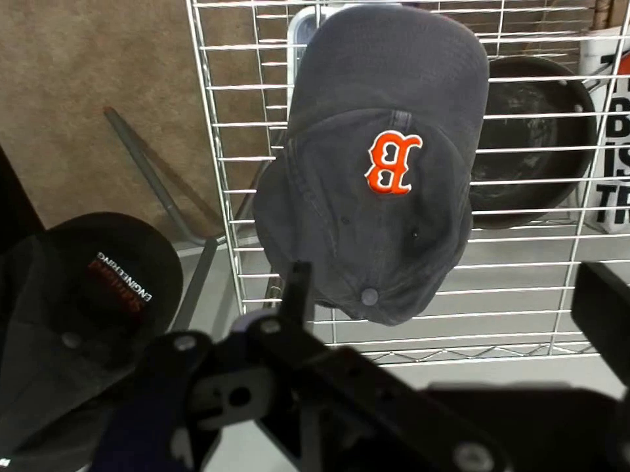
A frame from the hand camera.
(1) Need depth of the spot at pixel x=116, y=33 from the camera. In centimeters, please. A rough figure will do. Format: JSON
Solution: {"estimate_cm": 130}
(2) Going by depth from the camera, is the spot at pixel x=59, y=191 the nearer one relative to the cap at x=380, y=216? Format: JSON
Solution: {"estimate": false}
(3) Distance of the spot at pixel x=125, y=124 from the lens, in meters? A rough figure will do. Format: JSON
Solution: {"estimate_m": 1.39}
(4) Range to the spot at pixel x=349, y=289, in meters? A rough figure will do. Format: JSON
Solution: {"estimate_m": 0.39}
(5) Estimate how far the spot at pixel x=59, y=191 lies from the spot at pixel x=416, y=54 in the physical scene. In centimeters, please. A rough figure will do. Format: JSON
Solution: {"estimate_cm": 141}
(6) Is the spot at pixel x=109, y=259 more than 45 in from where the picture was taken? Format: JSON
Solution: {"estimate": false}
